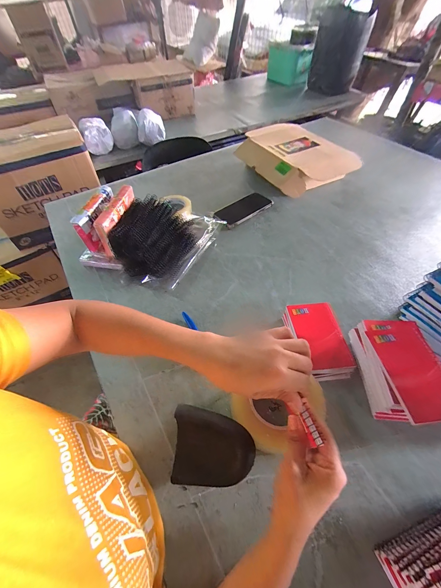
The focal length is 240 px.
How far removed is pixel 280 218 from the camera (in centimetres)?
71.2

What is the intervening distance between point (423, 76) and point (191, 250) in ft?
7.199

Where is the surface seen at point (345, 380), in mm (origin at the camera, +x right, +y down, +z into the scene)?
(209, 149, 399)

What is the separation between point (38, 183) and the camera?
107.7cm

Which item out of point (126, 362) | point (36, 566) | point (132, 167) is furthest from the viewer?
point (132, 167)

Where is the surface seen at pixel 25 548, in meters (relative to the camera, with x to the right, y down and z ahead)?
(-0.132, 0.172, 0.139)

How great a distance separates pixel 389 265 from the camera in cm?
58.3

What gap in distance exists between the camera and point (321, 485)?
0.725 ft

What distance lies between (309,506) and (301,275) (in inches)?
17.28

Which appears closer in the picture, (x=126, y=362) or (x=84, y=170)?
(x=126, y=362)

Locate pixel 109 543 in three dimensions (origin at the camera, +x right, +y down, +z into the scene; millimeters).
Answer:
(-93, 209, 176)

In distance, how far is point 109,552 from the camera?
17.1 cm

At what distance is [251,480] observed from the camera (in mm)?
311

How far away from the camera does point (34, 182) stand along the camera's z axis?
1.073 meters

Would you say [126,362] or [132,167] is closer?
[126,362]

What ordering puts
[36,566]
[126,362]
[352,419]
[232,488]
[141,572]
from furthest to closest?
[126,362], [352,419], [232,488], [141,572], [36,566]

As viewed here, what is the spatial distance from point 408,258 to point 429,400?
411 mm

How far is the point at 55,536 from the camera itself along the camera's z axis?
0.155m

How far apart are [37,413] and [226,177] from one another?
2.789 ft

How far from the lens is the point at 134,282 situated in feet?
1.782

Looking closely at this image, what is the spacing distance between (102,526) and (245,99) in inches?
111.55

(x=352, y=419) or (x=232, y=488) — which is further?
(x=352, y=419)

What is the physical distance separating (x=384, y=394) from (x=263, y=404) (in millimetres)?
169
